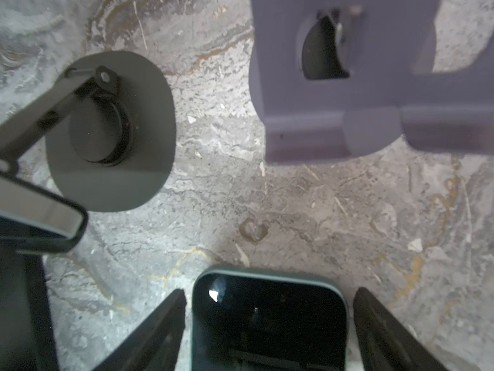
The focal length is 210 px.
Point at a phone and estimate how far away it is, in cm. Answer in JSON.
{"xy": [270, 320], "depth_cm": 9.7}
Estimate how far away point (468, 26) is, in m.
0.09
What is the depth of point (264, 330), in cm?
9.8
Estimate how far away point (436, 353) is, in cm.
9.5
